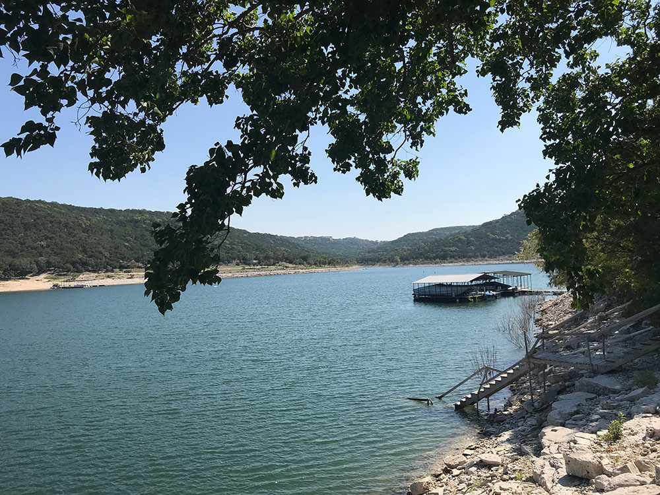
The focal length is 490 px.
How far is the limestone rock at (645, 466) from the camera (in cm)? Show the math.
Endpoints: (634, 464), (656, 465)
Physical size ~ 40.0 cm
Apparent size = sqrt((656 - 634)**2 + (465 - 464)**2) = 22 px
Distance = focal length * physical size / apparent size = 490 * 40.0 / 22 = 890.9 cm
